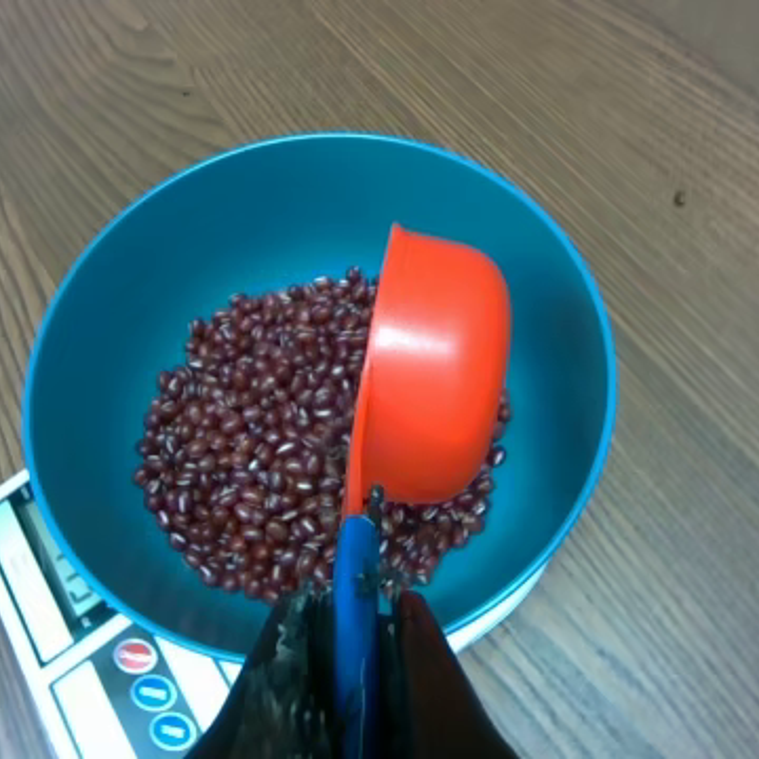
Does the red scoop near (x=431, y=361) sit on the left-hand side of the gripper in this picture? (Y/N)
N

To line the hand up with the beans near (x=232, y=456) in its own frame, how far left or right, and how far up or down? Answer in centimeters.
4.8 cm left, 4.8 cm down

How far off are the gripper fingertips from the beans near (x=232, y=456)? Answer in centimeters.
14.2 cm

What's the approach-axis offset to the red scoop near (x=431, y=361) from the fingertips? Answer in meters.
0.047 m

